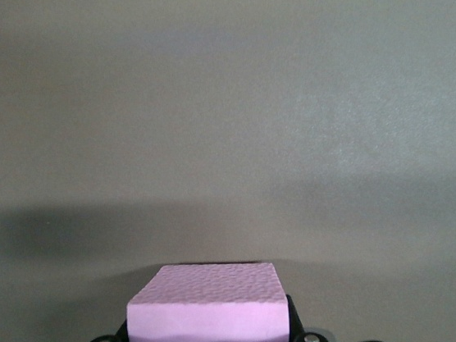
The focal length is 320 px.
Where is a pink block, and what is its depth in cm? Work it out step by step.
Location: (208, 326)
Edge pixels: (128, 327), (289, 324)
Size in the image = √((289 − 128)² + (327 − 324)²) = 161 px
Real size ≈ 6.1 cm
Depth = focal length × real size / size in the image = 320 × 6.1 / 161 = 12.1 cm
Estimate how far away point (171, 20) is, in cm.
17.2
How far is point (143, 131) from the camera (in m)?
0.17
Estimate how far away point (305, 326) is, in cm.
18.4
